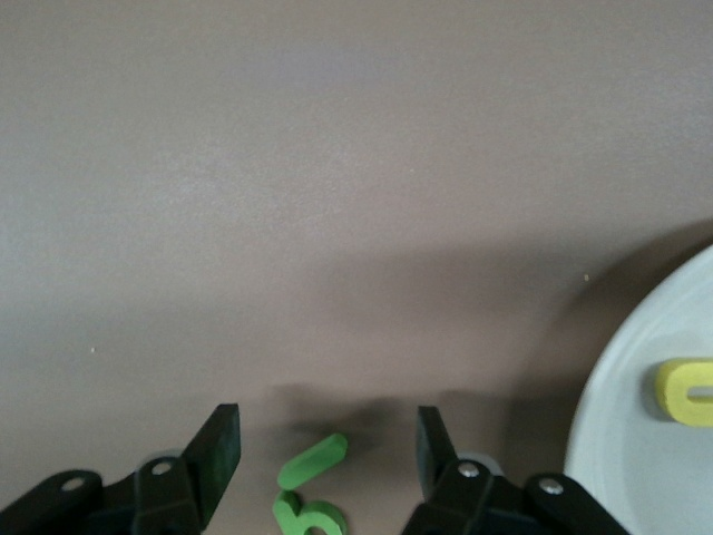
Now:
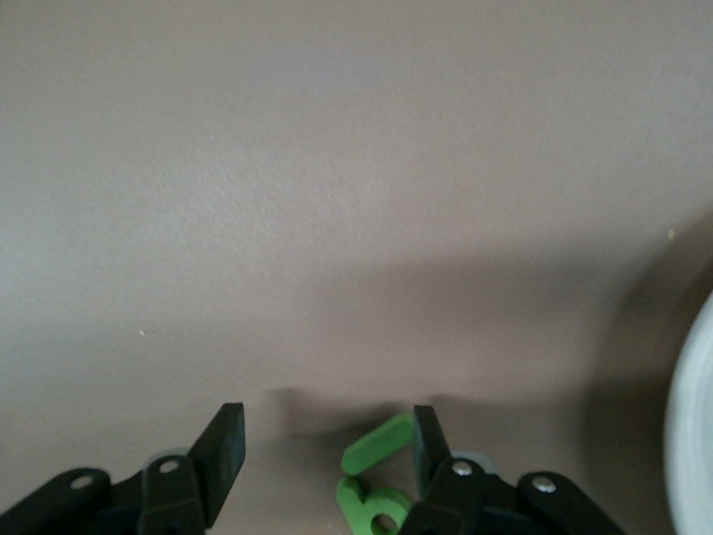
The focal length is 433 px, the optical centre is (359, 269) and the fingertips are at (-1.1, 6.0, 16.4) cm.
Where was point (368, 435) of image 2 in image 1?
[306, 451]
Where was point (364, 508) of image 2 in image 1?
[298, 521]
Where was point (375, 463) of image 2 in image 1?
[310, 478]
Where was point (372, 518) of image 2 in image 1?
[305, 530]
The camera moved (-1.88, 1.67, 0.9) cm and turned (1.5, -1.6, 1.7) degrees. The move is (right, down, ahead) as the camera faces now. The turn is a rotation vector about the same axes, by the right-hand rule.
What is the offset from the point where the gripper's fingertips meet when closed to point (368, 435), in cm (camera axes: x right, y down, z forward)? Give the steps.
Match in image 1: (306, 451)
Lens distortion: small
With the camera's turn undone = (306, 451) rotated by (-1.5, 1.6, -1.7) degrees = (323, 465)
Disparity in x = 323 - 368 = -45 px
Pixels from centre = 323 - 359 = -36 px
Depth = (focal length * move right - pixels from centre * move ahead) / disparity = (433 * (-1.88) - (-36) * 0.9) / (-45) = (-814.04 - (-32.4)) / (-45) = -781.64 / (-45) = 17.4 cm
Right of the camera = (x - centre x) * depth / focal length = (368 - 359) * 17.4 / 433 = 0.4 cm
Down from the camera = (y - centre y) * depth / focal length = (435 - 269) * 17.4 / 433 = 6.7 cm
From the fingertips = (right, down, depth) - fingertips = (0.4, 6.7, 17.4) - (-1.1, 6.0, 16.4) = (1.5, 0.7, 1.0) cm
Between the fingers? maybe
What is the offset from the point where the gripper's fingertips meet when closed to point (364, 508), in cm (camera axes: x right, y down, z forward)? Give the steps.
Match in image 1: (298, 521)
Lens distortion: small
With the camera's turn undone = (298, 521) rotated by (-1.5, 1.6, -1.7) degrees = (317, 537)
Disparity in x = 317 - 364 = -47 px
Pixels from centre = 317 - 359 = -42 px
Depth = (focal length * move right - pixels from centre * move ahead) / disparity = (433 * (-1.88) - (-42) * 0.9) / (-47) = (-814.04 - (-37.8)) / (-47) = -776.24 / (-47) = 16.5 cm
Right of the camera = (x - centre x) * depth / focal length = (364 - 359) * 16.5 / 433 = 0.2 cm
Down from the camera = (y - centre y) * depth / focal length = (508 - 269) * 16.5 / 433 = 9.1 cm
From the fingertips = (right, down, depth) - fingertips = (0.2, 9.1, 16.5) - (-1.1, 6.0, 16.4) = (1.3, 3.1, 0.1) cm
Between the fingers? no
